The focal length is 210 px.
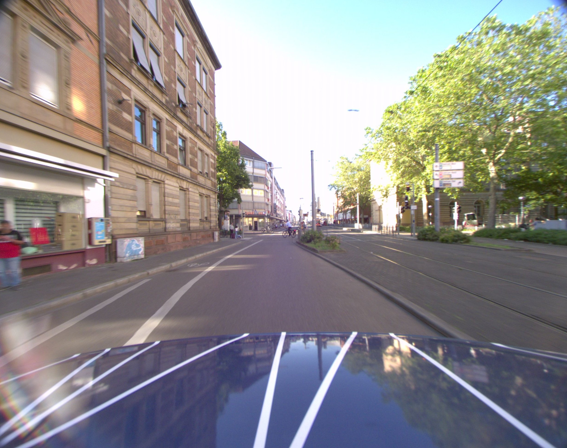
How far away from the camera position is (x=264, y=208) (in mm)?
48879

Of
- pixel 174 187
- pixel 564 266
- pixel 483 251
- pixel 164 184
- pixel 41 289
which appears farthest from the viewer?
pixel 174 187

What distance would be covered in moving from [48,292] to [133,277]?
1.89 m

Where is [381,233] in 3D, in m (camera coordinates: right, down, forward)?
(10.33, 1.00, 22.14)

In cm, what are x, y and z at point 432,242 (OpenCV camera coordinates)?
(931, 117, 1307)

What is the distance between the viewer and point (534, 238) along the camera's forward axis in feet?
45.4

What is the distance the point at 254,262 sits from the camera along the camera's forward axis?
9.42 m

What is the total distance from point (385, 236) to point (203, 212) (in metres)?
15.9

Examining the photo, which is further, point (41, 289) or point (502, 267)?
point (502, 267)

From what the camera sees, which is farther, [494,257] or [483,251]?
[483,251]

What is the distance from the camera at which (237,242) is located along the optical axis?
19.1 metres

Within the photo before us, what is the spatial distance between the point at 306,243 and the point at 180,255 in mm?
7368

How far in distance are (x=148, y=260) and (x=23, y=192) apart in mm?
4769

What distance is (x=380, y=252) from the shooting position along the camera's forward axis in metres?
9.67

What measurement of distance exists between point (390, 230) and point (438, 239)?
7.10 metres

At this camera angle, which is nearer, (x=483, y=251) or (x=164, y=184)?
(x=483, y=251)

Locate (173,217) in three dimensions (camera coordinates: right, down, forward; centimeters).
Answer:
(-687, -38, 1309)

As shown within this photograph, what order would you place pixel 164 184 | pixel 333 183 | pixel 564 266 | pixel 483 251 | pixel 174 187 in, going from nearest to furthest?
pixel 564 266
pixel 483 251
pixel 164 184
pixel 174 187
pixel 333 183

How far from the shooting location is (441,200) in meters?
35.4

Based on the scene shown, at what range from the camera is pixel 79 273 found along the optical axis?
725 cm

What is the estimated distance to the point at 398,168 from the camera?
28.6m

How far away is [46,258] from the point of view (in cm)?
643

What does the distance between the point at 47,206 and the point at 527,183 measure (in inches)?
1534
